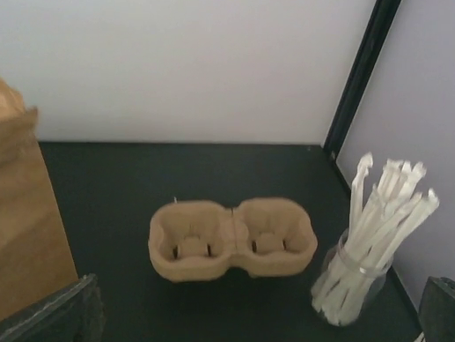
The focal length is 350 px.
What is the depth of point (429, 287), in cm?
8.9
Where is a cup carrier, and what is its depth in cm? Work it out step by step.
Location: (231, 240)
Opposite edges: (148, 242), (316, 236)
Apparent size = sqrt((316 - 148)^2 + (242 - 236)^2) = 168 px
Physical size ≈ 21.7 cm
Distance from the camera = focal length * physical size / apparent size = 350 * 21.7 / 168 = 45.2 cm
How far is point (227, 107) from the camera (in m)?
0.68
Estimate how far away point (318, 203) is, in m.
0.62
